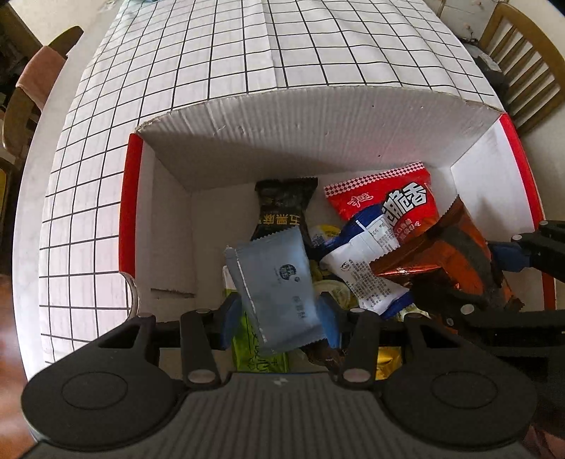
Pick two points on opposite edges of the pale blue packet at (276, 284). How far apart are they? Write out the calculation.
True size ≈ 8.4 cm
Endpoints: (259, 238), (299, 348)
Size in pixels = √((299 − 259)² + (348 − 238)²) = 117 px
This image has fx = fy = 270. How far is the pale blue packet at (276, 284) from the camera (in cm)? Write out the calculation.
Distance = focal length × true size / size in pixels = 270 × 8.4 / 117 = 19.4 cm
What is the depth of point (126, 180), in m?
0.139
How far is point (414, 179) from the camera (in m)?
0.212
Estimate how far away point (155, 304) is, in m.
0.148
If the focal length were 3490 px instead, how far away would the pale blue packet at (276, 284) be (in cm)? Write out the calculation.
Distance = focal length × true size / size in pixels = 3490 × 8.4 / 117 = 250.6 cm
